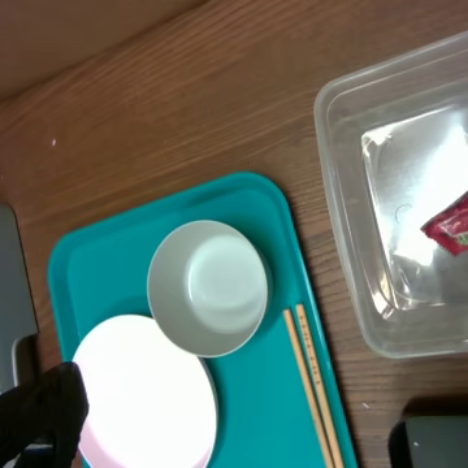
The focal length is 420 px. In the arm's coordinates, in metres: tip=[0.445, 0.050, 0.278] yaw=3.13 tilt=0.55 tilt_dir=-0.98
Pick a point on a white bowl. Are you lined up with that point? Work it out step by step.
White bowl: pixel (206, 277)
Spot straight below the gripper: (394, 278)
Gap right in the picture ≈ -0.181 m
Gap up in the picture ≈ -0.005 m
Picture right, in the arm's axes = (cos(yaw), sin(yaw)) = (cos(3.13), sin(3.13)) = (-1.000, 0.012)
Picture up, in the arm's axes = (-sin(yaw), cos(yaw)) = (-0.012, -1.000)
Move = gap right × picture right + gap up × picture up = -0.181 × (-1.000, 0.012) + (-0.005) × (-0.012, -1.000) = (0.181, 0.003) m
Target = tip + move = (0.445, 0.050) + (0.181, 0.003) = (0.626, 0.053) m
Length of the move = √(0.181² + 0.003²) = 0.181 m
Lined up (within 0.02 m)? 0.181 ≥ 0.02, so no
